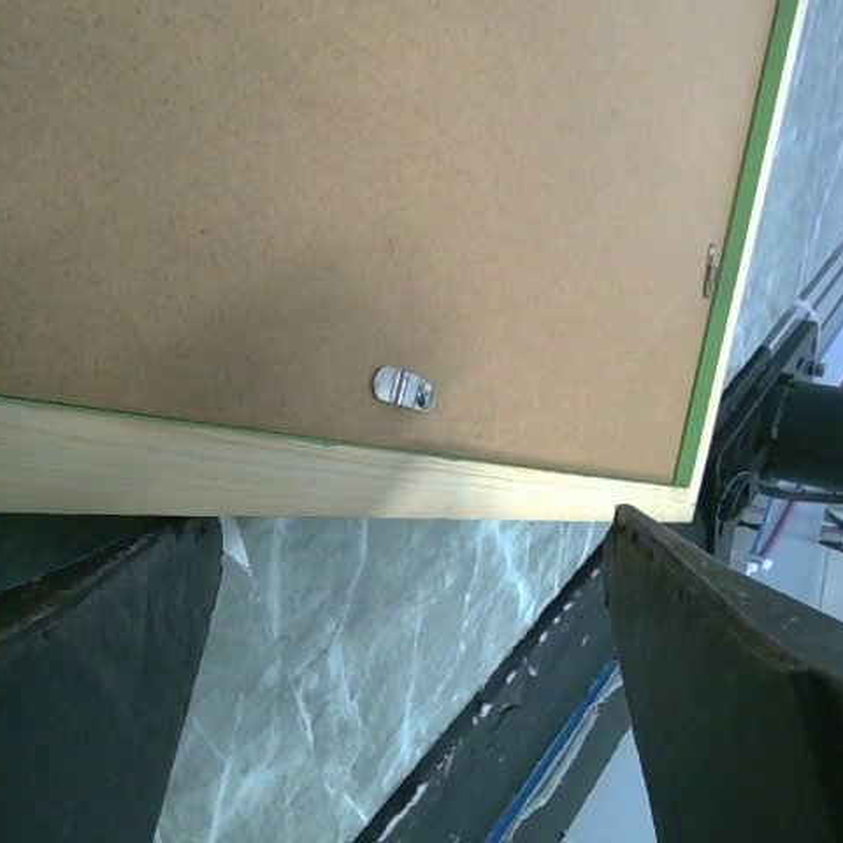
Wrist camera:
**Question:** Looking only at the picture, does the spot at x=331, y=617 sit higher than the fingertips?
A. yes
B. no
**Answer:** B

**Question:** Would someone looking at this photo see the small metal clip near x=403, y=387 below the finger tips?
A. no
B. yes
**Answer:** A

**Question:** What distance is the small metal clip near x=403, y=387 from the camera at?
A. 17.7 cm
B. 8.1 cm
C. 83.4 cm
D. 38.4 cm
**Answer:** A

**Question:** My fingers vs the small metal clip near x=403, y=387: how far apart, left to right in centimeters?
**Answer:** 0.3 cm to the left

